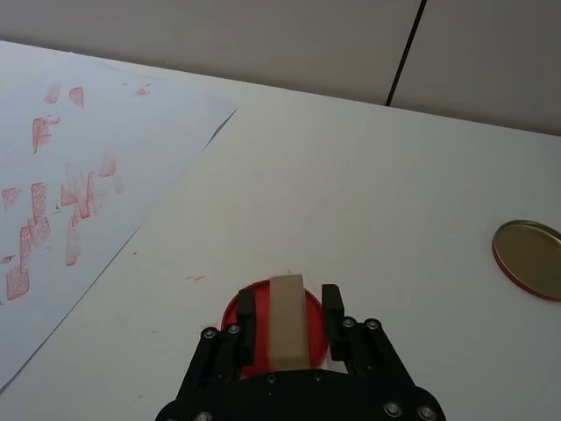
(1) The surface at (188, 211) or the surface at (74, 388): which one is nearer the camera?
Solution: surface at (74, 388)
(2) For this image, determine the depth of the surface at (15, 82). Give it in centimeters. Number only.
Solution: 32.9
(3) For my depth test, please say which of the surface at (481, 360) and the surface at (253, 17) is the farther object.
Solution: surface at (253, 17)
(4) Which object, the surface at (202, 189) or the surface at (214, 267), has more distance to the camera?
Solution: surface at (202, 189)
(5) If I drew a straight line from the surface at (74, 388) to the surface at (188, 211), how long would it be? Give it in centimeters. Number only.
Solution: 12.7
